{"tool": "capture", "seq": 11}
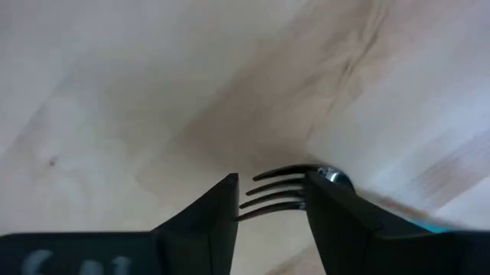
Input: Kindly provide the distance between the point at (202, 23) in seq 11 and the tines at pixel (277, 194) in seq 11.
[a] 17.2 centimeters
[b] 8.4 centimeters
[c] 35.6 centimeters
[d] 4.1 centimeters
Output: b
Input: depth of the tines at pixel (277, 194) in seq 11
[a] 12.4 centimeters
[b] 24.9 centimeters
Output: a
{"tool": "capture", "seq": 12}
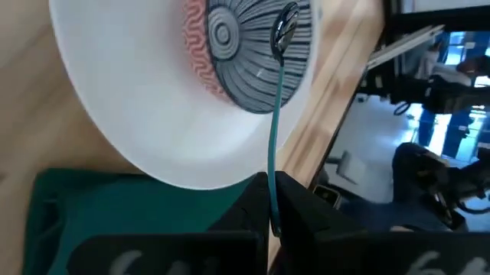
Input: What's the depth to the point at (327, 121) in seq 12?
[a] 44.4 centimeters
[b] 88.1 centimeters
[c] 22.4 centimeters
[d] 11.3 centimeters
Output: a
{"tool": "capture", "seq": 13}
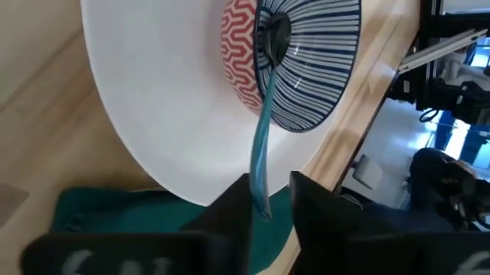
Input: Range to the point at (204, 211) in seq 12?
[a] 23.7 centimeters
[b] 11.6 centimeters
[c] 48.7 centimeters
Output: a
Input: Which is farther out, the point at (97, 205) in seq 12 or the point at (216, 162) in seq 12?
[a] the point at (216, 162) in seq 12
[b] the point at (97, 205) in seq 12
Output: a
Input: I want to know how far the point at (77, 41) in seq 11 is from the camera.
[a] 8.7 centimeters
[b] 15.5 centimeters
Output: a
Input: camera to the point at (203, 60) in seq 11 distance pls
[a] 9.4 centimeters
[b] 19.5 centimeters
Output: a
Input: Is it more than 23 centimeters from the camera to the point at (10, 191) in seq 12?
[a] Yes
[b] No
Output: b
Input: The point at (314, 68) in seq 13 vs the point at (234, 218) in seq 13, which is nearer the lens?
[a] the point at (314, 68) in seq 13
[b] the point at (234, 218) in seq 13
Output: b
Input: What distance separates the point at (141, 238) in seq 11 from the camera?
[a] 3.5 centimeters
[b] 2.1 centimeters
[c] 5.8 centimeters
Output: a
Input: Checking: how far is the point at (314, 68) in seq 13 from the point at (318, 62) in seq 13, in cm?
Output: 0.6 centimeters
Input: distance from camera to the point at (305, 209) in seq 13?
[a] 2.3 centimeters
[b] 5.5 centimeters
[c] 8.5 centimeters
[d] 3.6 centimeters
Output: c
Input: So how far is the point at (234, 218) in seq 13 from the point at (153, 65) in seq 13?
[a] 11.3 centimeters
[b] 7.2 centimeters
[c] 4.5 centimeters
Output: a
